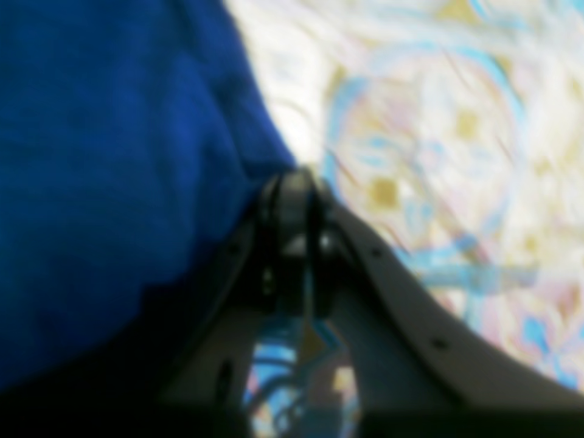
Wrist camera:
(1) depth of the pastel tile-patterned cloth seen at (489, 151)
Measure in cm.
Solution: 14.0 cm, roughly.
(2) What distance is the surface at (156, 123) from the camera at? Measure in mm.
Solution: Around 120 mm.
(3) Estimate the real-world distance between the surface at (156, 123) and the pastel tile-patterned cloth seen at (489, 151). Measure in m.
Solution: Approximately 0.134 m.
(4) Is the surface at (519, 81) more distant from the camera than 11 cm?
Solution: Yes.
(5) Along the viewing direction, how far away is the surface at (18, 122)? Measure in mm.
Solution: It's 116 mm away.
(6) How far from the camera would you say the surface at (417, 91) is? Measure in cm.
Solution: Estimated at 13.2 cm.
